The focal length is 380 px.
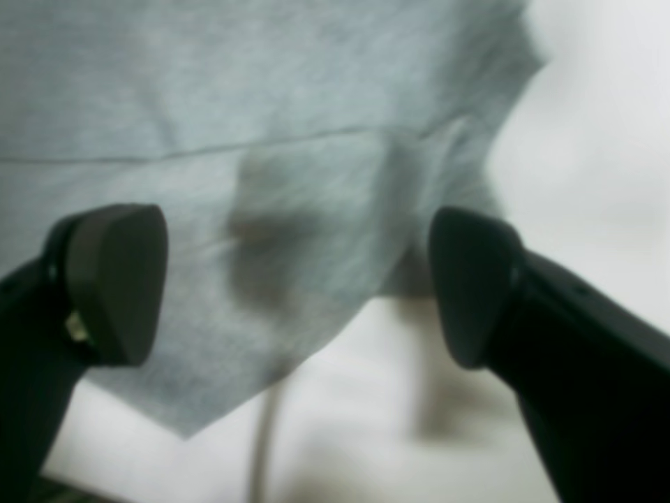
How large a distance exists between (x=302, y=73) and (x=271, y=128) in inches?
1.14

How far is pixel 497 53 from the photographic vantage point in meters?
0.160

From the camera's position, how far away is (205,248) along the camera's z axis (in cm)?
18.3

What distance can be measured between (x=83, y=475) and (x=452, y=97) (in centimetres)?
28.7

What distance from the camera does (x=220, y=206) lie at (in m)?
0.182

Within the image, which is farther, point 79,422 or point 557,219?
point 79,422

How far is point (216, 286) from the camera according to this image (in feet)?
0.593

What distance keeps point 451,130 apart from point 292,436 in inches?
6.05

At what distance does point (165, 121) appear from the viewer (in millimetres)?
196

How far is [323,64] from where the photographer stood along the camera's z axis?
176mm

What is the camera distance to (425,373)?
0.536ft

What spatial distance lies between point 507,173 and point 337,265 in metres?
0.076

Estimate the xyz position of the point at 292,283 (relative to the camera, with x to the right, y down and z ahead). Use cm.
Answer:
(-2.0, 1.4, 17.3)

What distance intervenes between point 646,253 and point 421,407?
0.099m

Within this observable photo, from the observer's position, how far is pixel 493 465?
0.156m

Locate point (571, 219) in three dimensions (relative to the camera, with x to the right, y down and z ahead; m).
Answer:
(0.087, -0.012, 0.151)

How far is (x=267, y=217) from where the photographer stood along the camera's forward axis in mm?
174

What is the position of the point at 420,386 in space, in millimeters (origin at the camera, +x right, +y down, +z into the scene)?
(35, 56, 164)

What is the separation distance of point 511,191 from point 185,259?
149mm
